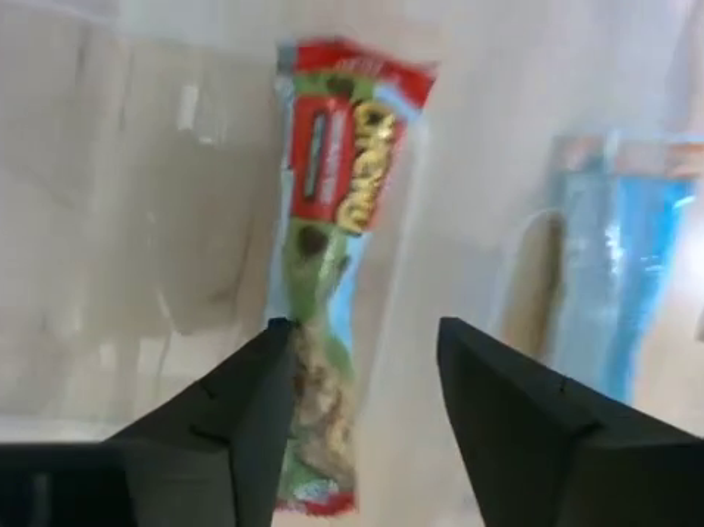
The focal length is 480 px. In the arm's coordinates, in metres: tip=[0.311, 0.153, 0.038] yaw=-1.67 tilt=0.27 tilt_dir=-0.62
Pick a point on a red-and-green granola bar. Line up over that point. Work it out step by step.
Red-and-green granola bar: pixel (338, 221)
Where the gripper would land: (361, 323)
Offset right in the picture ≈ -0.008 m
Offset up in the picture ≈ 0.027 m
Picture right, in the arm's axes = (cos(yaw), sin(yaw)) = (cos(-1.67), sin(-1.67)) = (-0.099, -0.995)
Picture up, in the arm's axes = (-sin(yaw), cos(yaw)) = (0.995, -0.099)
Move = offset right · picture right + offset up · picture up = -0.008 · (-0.099, -0.995) + 0.027 · (0.995, -0.099) = (0.028, 0.005) m
Target = tip + move = (0.311, 0.153) + (0.028, 0.005) = (0.339, 0.158) m
Length of the move = √(0.028² + 0.005²) = 0.028 m
Lined up to begin with (within 0.02 m)? 0.028 ≥ 0.02, so no
